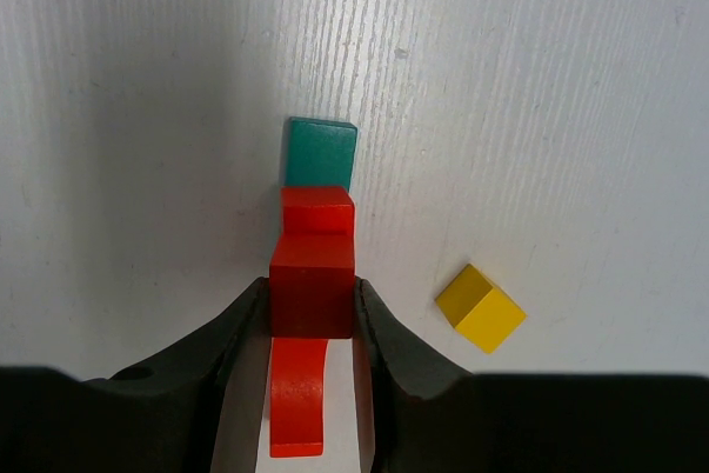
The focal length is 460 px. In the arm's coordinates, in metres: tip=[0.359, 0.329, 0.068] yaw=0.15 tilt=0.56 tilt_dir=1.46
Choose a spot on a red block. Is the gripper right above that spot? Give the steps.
Red block: pixel (308, 278)
Where the gripper would land: (313, 288)
Error right in the image ≈ -0.003 m
Error up in the image ≈ 0.009 m
Image right, in the arm's axes = (cos(yaw), sin(yaw)) = (cos(0.15), sin(0.15)) = (0.989, 0.149)
Image up, in the arm's axes = (-sin(yaw), cos(yaw)) = (-0.149, 0.989)
Move = error right · image right + error up · image up = -0.003 · (0.989, 0.149) + 0.009 · (-0.149, 0.989) = (-0.004, 0.008) m
Goal = tip + move = (0.359, 0.329) + (-0.004, 0.008) = (0.355, 0.337) m
Distance to move = √((-0.004)² + 0.008²) = 0.009 m
Lined up (within 0.02 m)? 0.009 < 0.02, so yes
